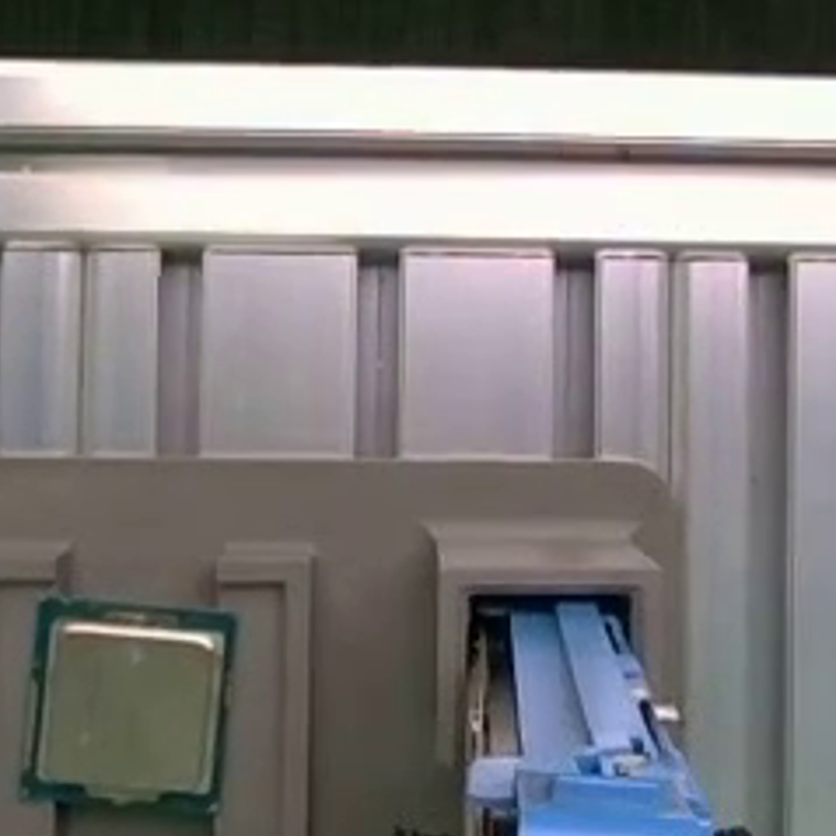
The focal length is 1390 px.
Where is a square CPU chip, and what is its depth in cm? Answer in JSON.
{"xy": [127, 676], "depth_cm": 25.4}
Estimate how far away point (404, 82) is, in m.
0.281
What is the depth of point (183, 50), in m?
1.105
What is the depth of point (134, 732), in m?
0.253
